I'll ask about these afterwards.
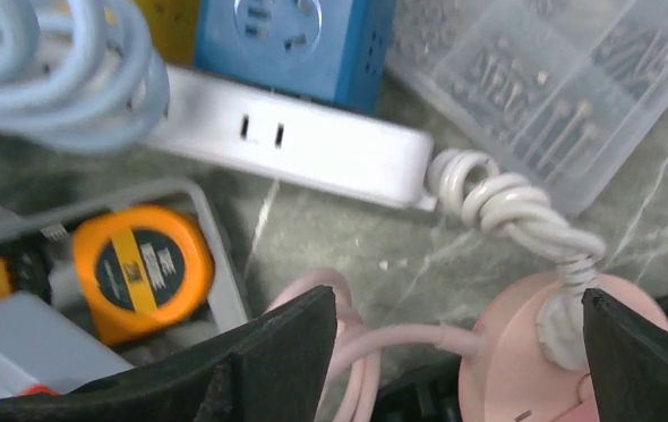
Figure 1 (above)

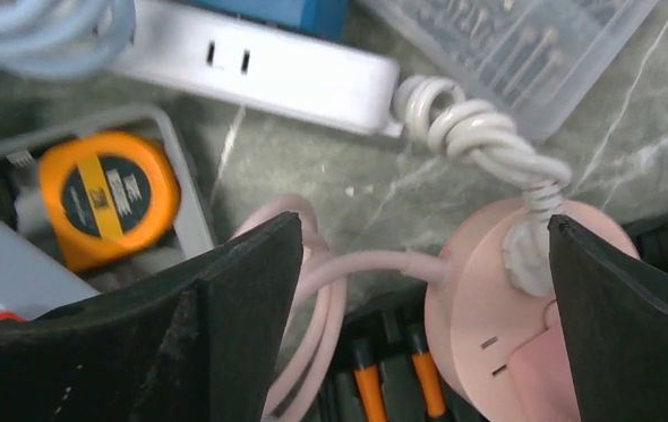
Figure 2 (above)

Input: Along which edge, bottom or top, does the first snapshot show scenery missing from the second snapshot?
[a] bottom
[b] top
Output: [b] top
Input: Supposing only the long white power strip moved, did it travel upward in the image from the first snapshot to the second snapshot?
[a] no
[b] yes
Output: [b] yes
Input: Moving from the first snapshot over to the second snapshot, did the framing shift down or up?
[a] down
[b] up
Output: [a] down
